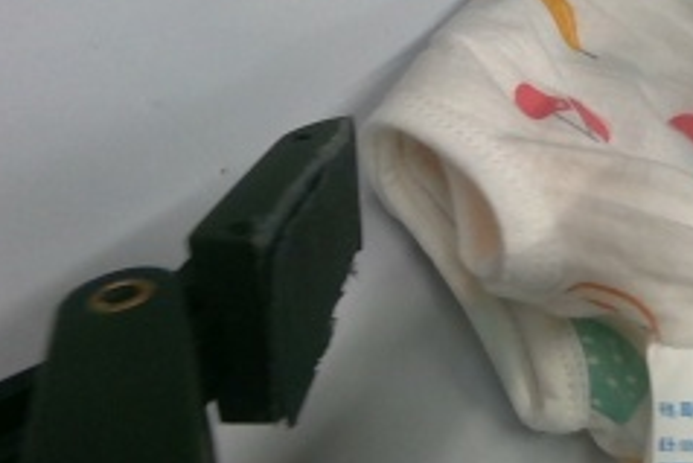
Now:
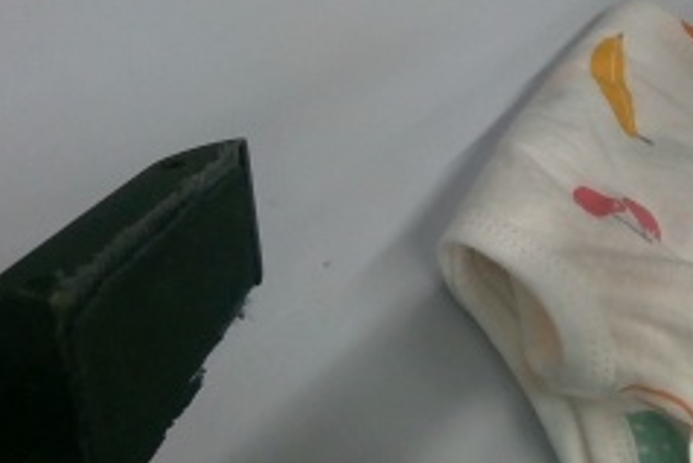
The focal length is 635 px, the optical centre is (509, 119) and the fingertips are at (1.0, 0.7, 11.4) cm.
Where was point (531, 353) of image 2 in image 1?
[466, 253]
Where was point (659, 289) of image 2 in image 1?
[610, 181]
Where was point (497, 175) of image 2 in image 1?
[431, 61]
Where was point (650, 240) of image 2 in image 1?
[598, 140]
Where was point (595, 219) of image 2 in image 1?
[538, 112]
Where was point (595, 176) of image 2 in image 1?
[538, 76]
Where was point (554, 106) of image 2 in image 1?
[492, 8]
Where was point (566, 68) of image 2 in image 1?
out of view
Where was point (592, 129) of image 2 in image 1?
[534, 32]
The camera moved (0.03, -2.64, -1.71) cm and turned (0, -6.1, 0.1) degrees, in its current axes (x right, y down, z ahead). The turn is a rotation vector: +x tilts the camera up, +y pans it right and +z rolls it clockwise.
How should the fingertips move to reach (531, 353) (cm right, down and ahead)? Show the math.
Match in image 1: (466, 253)
Lens distortion: small
Without the rotation = (466, 253) rotated by (0, 6.1, -0.1) degrees = (534, 253)
Shift in y = 253 - 353 = -100 px
Pixels from centre = 253 - 119 = 134 px
Depth = (focal length × move down - pixels from centre × move ahead) / shift = (635 × (-2.64) - 134 × (-1.71)) / (-100) = (-1676.4 - (-229.14)) / (-100) = -1447.26 / (-100) = 14.5 cm
Right of the camera = (x - centre x) × depth / focal length = (531 - 509) × 14.5 / 635 = 0.5 cm
Down from the camera = (y - centre y) × depth / focal length = (353 - 119) × 14.5 / 635 = 5.3 cm
From the fingertips = (right, down, depth) - fingertips = (0.5, 5.3, 14.5) - (1.0, 0.7, 11.4) = (-0.5, 4.6, 3.1) cm
Would the fingertips close on that exact spot? no
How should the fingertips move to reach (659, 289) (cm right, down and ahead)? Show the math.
Match in image 1: (610, 181)
Lens distortion: small
Without the rotation = (610, 181) rotated by (0, 6.1, -0.1) degrees = (681, 182)
Shift in y = 182 - 289 = -107 px
Pixels from centre = 182 - 119 = 63 px
Depth = (focal length × move down - pixels from centre × move ahead) / shift = (635 × (-2.64) - 63 × (-1.71)) / (-107) = (-1676.4 - (-107.73)) / (-107) = -1568.67 / (-107) = 14.7 cm
Right of the camera = (x - centre x) × depth / focal length = (659 - 509) × 14.7 / 635 = 3.5 cm
Down from the camera = (y - centre y) × depth / focal length = (289 - 119) × 14.7 / 635 = 3.9 cm
From the fingertips = (right, down, depth) - fingertips = (3.5, 3.9, 14.7) - (1.0, 0.7, 11.4) = (2.5, 3.2, 3.3) cm
Would the fingertips close on that exact spot? no
